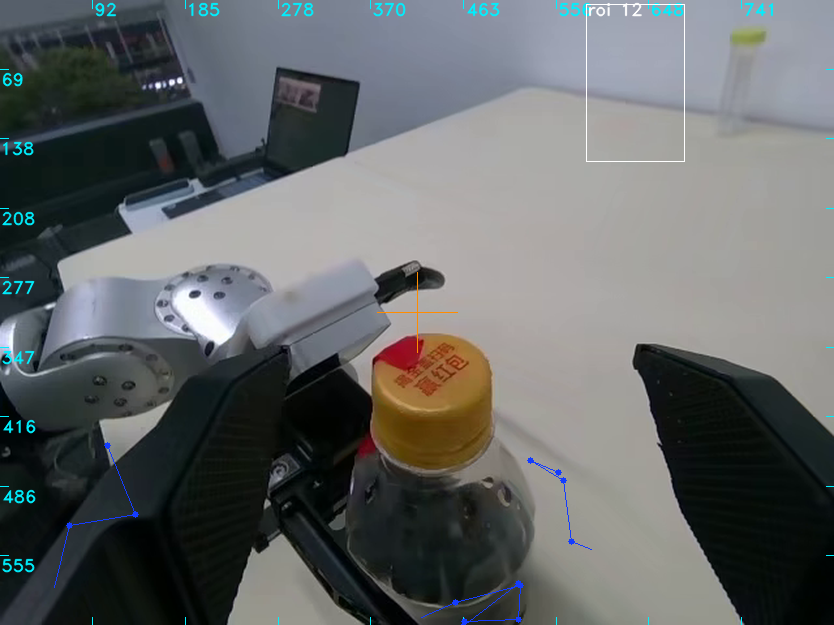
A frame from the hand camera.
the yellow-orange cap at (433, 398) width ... 2.7 centimeters
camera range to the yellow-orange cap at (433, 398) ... 11.2 centimeters
